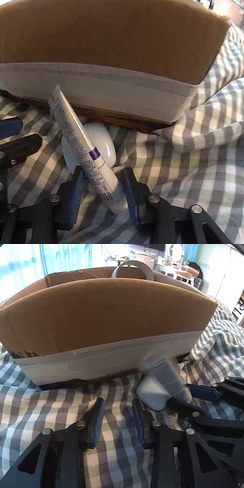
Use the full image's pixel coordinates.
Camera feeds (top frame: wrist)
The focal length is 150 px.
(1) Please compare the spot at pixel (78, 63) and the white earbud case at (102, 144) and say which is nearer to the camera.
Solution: spot at pixel (78, 63)
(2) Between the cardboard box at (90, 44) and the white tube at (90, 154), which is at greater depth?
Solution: white tube
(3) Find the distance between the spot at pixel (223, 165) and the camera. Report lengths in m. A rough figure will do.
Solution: 0.10
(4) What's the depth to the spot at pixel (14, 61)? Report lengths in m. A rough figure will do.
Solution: 0.08
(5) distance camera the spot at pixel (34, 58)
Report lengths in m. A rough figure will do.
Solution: 0.08
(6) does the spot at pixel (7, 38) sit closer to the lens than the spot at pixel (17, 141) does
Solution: yes
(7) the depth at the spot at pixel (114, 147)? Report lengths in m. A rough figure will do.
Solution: 0.13
